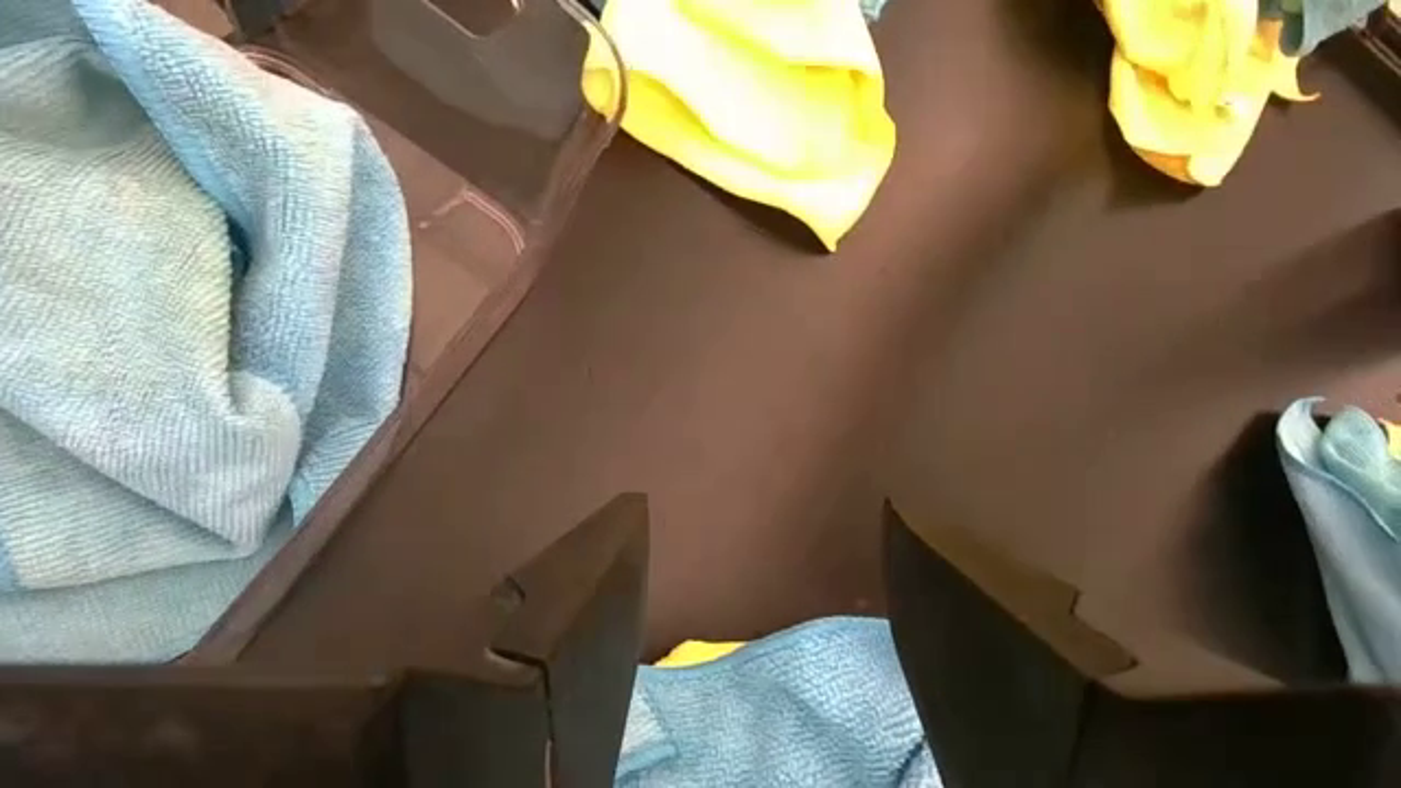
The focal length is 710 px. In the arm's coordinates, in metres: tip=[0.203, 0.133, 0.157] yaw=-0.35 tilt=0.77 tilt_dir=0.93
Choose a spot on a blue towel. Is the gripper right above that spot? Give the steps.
Blue towel: at (1340, 469)
Going straight down, the gripper lands at: (612, 608)
Gap right in the image: about 0.382 m
Gap up in the image: about 0.081 m
Image right, in the arm's axes = (cos(yaw), sin(yaw)) = (cos(-0.35), sin(-0.35)) = (0.939, -0.343)
Image up, in the arm's axes = (-sin(yaw), cos(yaw)) = (0.343, 0.939)
Move = gap right * image right + gap up * image up = 0.382 * (0.939, -0.343) + 0.081 * (0.343, 0.939) = (0.386, -0.055) m
Target = tip + move = (0.203, 0.133) + (0.386, -0.055) = (0.589, 0.078) m
Length of the move = sqrt(0.386^2 + (-0.055)^2) = 0.390 m
Lined up (within 0.02 m)? 0.390 >= 0.02, so no
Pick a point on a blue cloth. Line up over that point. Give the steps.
Blue cloth: at (206, 226)
Going straight down, the gripper lands at: (612, 608)
Gap right in the image: about -0.127 m
Gap up in the image: about 0.090 m
Image right, in the arm's axes = (cos(yaw), sin(yaw)) = (cos(-0.35), sin(-0.35)) = (0.939, -0.343)
Image up, in the arm's axes = (-sin(yaw), cos(yaw)) = (0.343, 0.939)
Move = gap right * image right + gap up * image up = -0.127 * (0.939, -0.343) + 0.090 * (0.343, 0.939) = (-0.088, 0.128) m
Target = tip + move = (0.203, 0.133) + (-0.088, 0.128) = (0.115, 0.261) m
Length of the move = sqrt((-0.088)^2 + 0.128^2) = 0.155 m
Lined up to begin with (within 0.02 m)? 0.155 >= 0.02, so no
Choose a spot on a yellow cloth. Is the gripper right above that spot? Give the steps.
Yellow cloth: at (756, 84)
Going straight down, the gripper lands at: (612, 608)
Gap right in the image: about 0.050 m
Gap up in the image: about 0.236 m
Image right, in the arm's axes = (cos(yaw), sin(yaw)) = (cos(-0.35), sin(-0.35)) = (0.939, -0.343)
Image up, in the arm's axes = (-sin(yaw), cos(yaw)) = (0.343, 0.939)
Move = gap right * image right + gap up * image up = 0.050 * (0.939, -0.343) + 0.236 * (0.343, 0.939) = (0.128, 0.204) m
Target = tip + move = (0.203, 0.133) + (0.128, 0.204) = (0.331, 0.337) m
Length of the move = sqrt(0.128^2 + 0.204^2) = 0.241 m
Lined up (within 0.02 m)? 0.241 >= 0.02, so no
